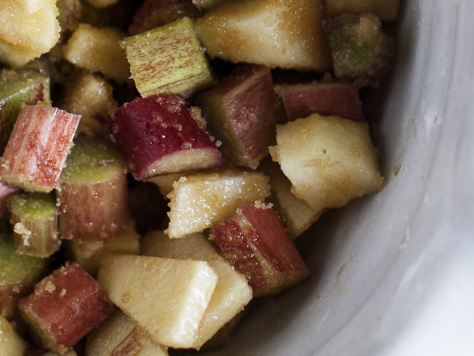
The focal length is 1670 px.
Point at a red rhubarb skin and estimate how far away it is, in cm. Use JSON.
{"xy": [161, 137], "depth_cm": 34.5}
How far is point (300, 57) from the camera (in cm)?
34.9
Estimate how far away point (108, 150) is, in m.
0.352
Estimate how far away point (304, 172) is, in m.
0.337
